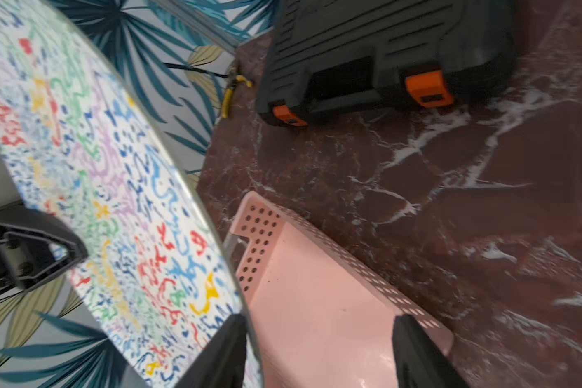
To center on the plate near (92, 166), the arm must translate left.
The gripper-frame move from the fingertips to the black tool case near (392, 19) is 8.0 cm right, 8.9 cm up and 29.1 cm forward.
The up/down offset of the plate near (92, 166) from the tool axis, in the gripper frame, is 2.6 cm up.
